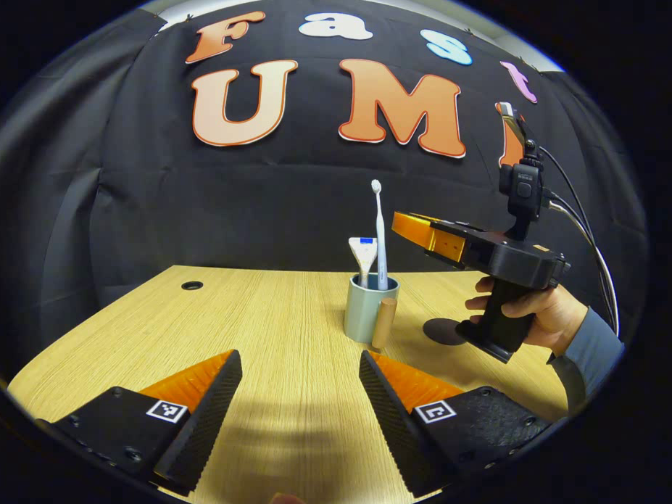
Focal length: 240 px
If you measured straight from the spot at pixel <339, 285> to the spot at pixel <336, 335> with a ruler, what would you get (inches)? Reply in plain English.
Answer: The distance from the spot at pixel <339, 285> to the spot at pixel <336, 335> is 8.9 in.
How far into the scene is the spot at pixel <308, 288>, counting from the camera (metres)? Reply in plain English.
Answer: From where the picture was taken, the spot at pixel <308, 288> is about 0.559 m away.
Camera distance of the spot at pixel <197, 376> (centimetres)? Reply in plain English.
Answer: Looking through the camera, the spot at pixel <197, 376> is about 9.2 cm away.
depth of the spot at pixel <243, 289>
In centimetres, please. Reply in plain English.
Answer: The range from the camera to the spot at pixel <243, 289> is 52.2 cm.
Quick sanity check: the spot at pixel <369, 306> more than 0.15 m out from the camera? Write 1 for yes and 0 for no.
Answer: 1
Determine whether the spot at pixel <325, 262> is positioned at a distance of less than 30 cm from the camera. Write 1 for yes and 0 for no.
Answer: 0
